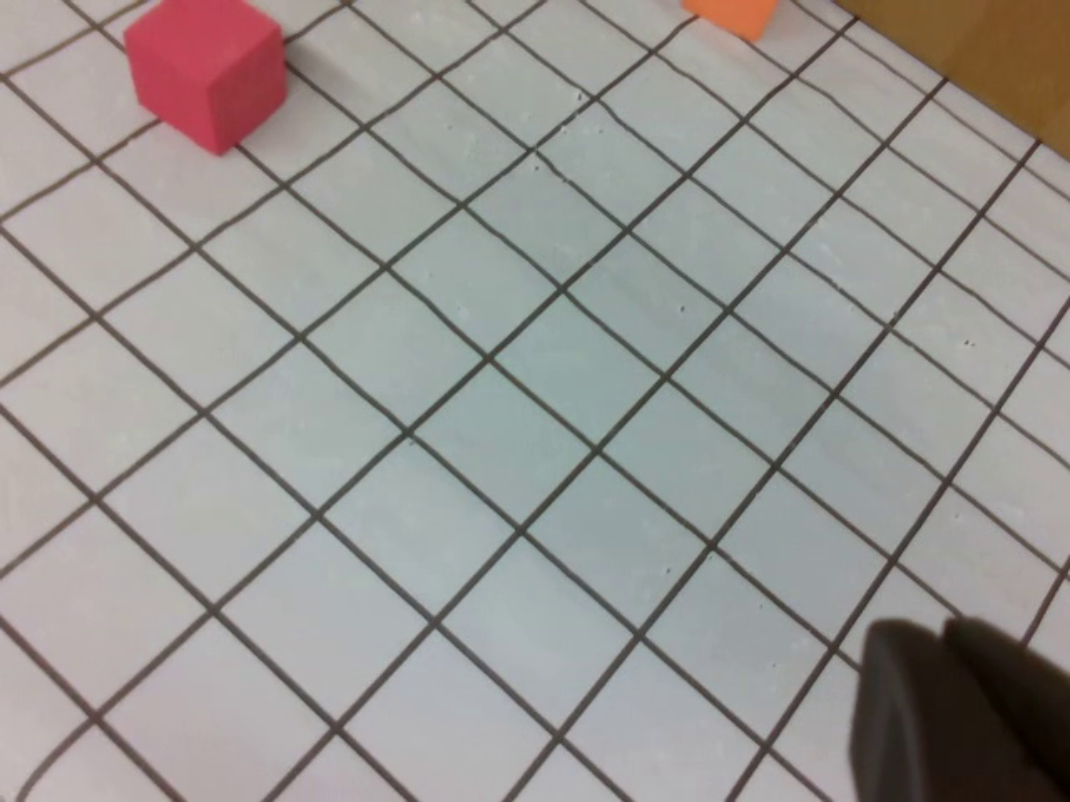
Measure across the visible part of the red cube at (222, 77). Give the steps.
Physical span ≈ 5.0 cm
Edges: (132, 77), (286, 77)
Apparent span = 286 - 132 = 154 px
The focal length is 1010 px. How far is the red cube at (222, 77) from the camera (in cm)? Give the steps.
Distance = focal length * physical span / apparent span = 1010 * 5.0 / 154 = 32.8 cm
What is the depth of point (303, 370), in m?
0.327
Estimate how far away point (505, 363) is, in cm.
34.3
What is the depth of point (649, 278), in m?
0.370
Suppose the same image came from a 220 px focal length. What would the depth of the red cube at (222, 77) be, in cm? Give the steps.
Distance = focal length * physical span / apparent span = 220 * 5.0 / 154 = 7.1 cm
